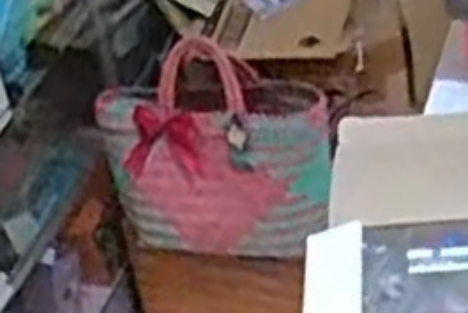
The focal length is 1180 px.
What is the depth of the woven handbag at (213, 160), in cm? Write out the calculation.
Opposite edges: (96, 123), (331, 123)
True span ≈ 34.0 cm
Apparent span = 331 - 96 = 235 px
Distance from the camera = focal length × true span / apparent span = 1180 × 34.0 / 235 = 170.7 cm
